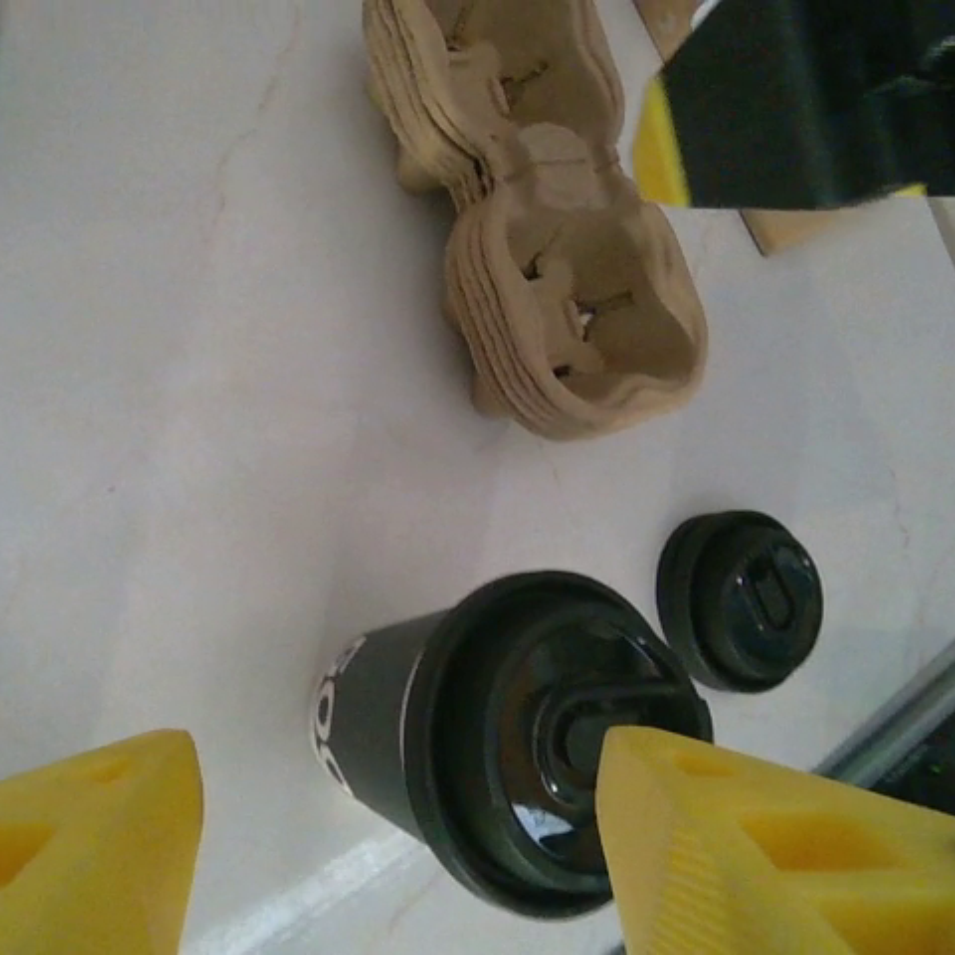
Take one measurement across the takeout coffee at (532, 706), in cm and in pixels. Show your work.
Real size ≈ 8.2 cm
Opposite edges: (422, 842), (622, 597)
Size in the image = sqrt((622 - 422)^2 + (842 - 597)^2) = 316 px
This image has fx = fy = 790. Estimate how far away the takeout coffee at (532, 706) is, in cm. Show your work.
Depth = focal length * real size / size in the image = 790 * 8.2 / 316 = 20.5 cm
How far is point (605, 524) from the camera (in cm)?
37.3
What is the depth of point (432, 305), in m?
0.352
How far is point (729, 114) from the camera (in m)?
0.187
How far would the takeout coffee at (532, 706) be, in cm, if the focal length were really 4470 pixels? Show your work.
Depth = focal length * real size / size in the image = 4470 * 8.2 / 316 = 116.0 cm
